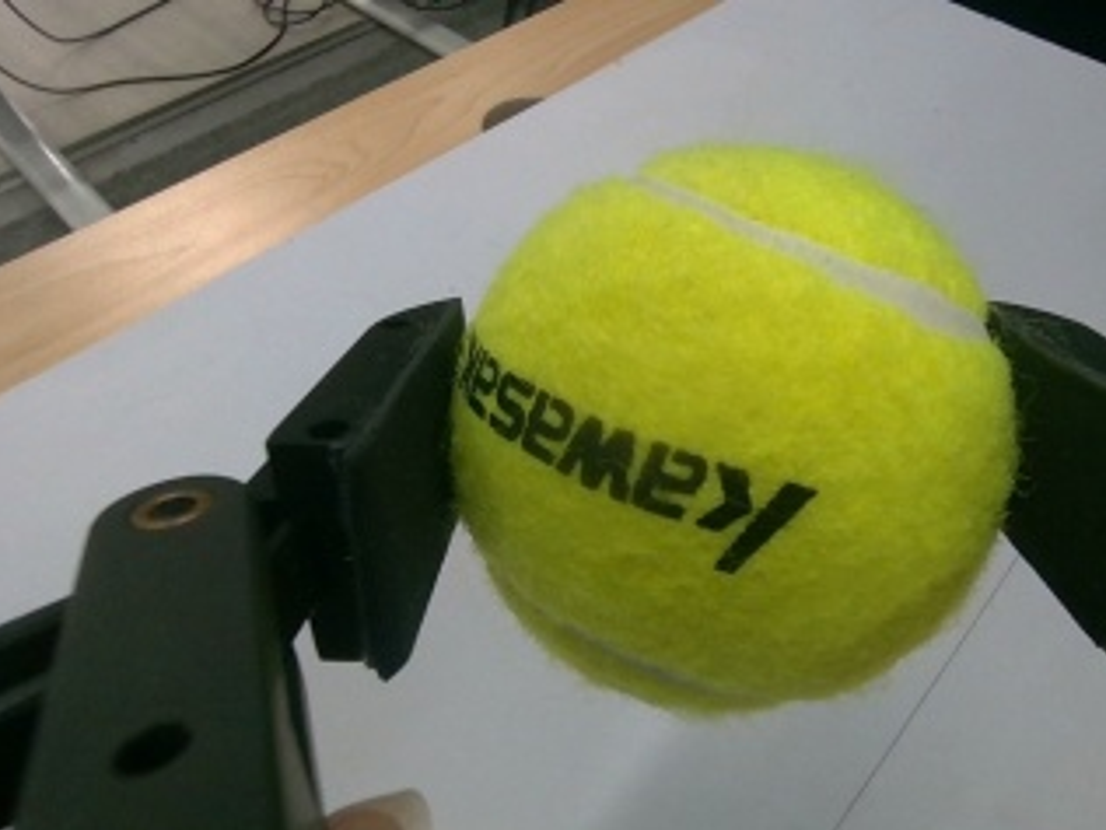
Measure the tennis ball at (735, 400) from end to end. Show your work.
Physical span ≈ 6.8 cm
Edges: (735, 148), (735, 709)
Span in pixels = 709 − 148 = 561 px
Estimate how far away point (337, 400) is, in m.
0.083
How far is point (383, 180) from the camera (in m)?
0.383
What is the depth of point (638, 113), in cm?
38.7
